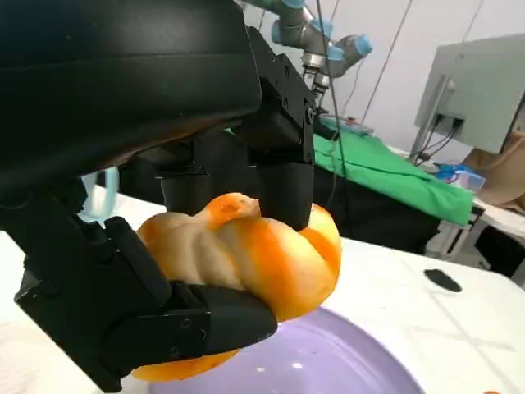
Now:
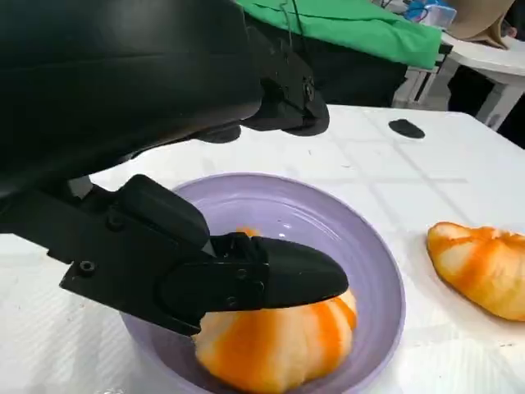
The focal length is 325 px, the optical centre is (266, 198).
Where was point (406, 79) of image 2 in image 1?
[439, 232]
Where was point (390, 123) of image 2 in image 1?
[426, 271]
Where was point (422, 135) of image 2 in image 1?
[459, 290]
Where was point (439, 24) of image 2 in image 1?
[469, 188]
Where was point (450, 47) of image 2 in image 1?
[483, 209]
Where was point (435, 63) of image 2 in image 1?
[468, 222]
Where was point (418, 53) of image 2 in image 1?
[451, 210]
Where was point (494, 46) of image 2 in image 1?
[523, 215]
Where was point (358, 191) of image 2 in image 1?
[395, 337]
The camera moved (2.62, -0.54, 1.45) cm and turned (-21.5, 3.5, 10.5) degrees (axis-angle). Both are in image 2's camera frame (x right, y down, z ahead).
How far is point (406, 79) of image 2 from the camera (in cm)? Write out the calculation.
In image 1: (439, 232)
Lens distortion: small
Corrected for the turn = (439, 232) rotated by (21.5, -3.5, -10.5) degrees = (414, 77)
Parallax in x = 414 - 406 = 8 px, too small to triangulate
Estimated depth ~ 73.0 cm
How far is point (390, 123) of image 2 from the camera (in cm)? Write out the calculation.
In image 1: (426, 271)
Lens distortion: small
Corrected for the turn = (426, 271) rotated by (21.5, -3.5, -10.5) degrees = (402, 120)
Parallax in x = 402 - 390 = 12 px
Pixels from centre = 402 - 266 = 136 px
Depth = (focal length * move right - pixels from centre * move ahead) / parallax = (325 * 2.62 - 136 * 1.45) / 12 = (851.5 - 197.2) / 12 = 654.3 / 12 = 54.5 cm
